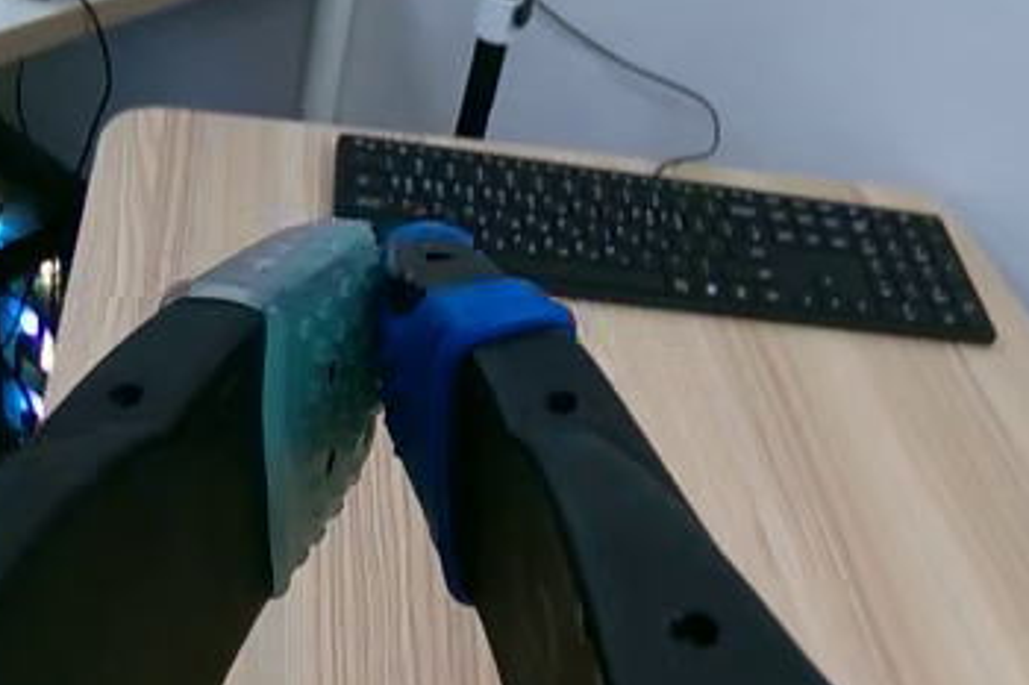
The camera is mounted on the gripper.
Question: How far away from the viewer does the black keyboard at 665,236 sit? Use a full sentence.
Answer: The distance between the lens and the black keyboard at 665,236 is 70.4 cm.

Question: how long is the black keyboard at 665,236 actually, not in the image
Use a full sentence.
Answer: Based on the photo, the length of the black keyboard at 665,236 is estimated at 40.5 cm.

